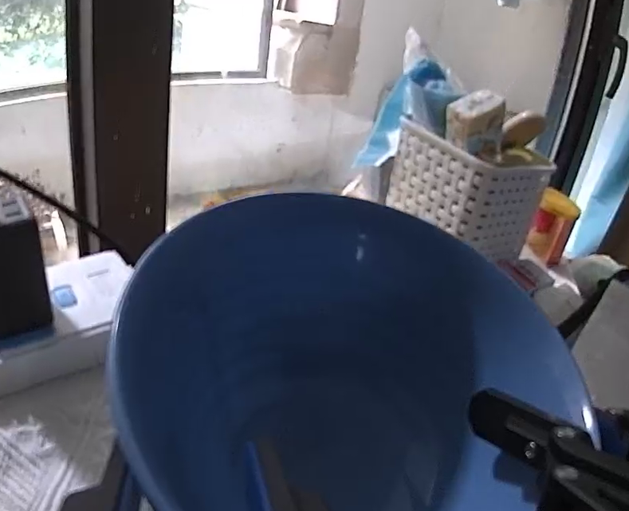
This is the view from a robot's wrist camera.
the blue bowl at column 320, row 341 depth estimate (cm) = 21
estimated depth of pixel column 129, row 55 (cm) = 33
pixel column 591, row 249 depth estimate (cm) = 95
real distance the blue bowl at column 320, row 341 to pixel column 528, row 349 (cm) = 9
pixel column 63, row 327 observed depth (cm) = 23
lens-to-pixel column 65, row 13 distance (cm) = 32
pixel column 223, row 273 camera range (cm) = 18
